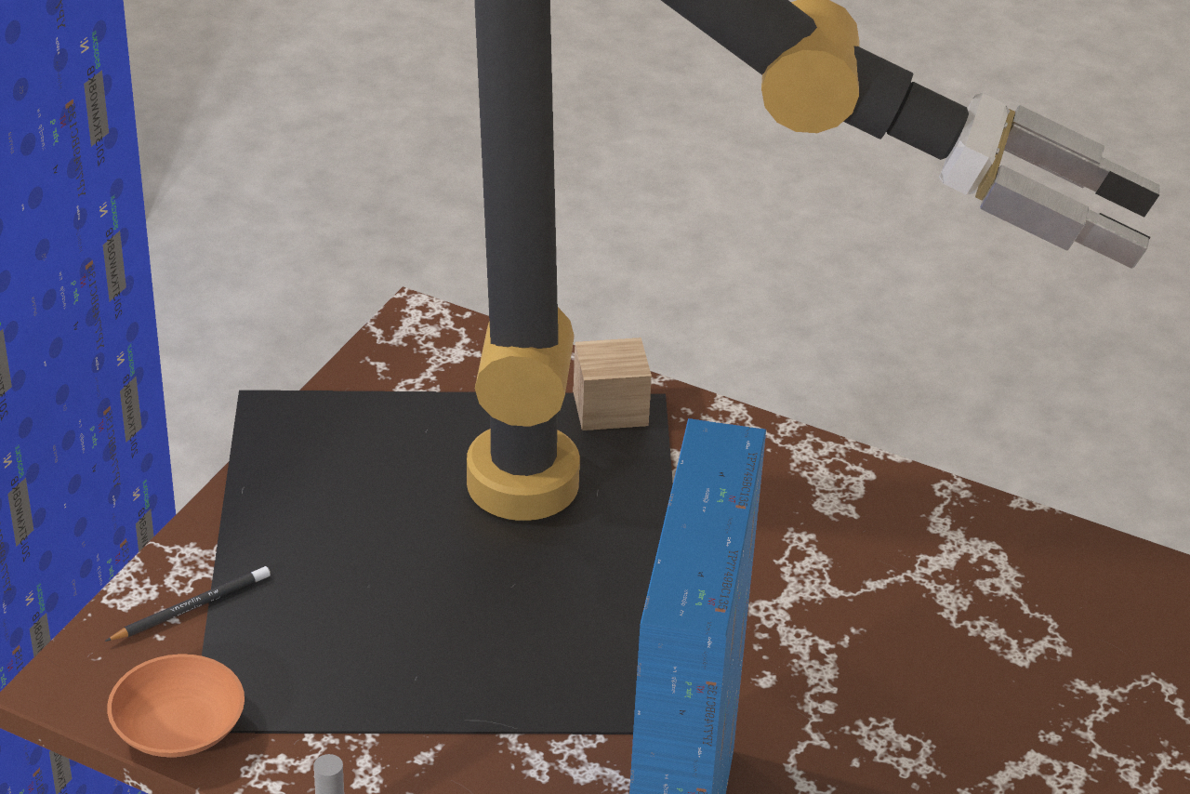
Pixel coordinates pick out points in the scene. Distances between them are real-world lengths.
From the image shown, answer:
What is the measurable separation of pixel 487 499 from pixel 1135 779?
553 millimetres

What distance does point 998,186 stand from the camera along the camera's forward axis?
5.630 feet

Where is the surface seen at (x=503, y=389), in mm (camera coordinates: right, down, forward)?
(-71, -6, 1864)

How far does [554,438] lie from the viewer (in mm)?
1932

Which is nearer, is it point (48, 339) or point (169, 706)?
point (169, 706)

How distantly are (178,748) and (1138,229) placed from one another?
2515 mm

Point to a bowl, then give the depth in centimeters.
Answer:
(176, 705), 176.6 centimeters

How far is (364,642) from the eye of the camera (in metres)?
1.829

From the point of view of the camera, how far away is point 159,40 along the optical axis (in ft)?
13.928

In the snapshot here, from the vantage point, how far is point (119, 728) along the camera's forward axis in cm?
172.5

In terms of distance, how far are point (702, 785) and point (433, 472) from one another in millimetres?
559

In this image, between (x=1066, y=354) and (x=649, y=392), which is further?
(x=1066, y=354)

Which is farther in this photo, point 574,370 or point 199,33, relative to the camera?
point 199,33

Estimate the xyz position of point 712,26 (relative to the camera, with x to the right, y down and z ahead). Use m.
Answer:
(0.084, -0.263, 1.701)

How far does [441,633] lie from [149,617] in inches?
8.79

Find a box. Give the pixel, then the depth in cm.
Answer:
(697, 615), 142.6 cm

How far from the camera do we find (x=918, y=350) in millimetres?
3617

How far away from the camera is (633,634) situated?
1846mm

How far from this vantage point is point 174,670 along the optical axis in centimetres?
177.7
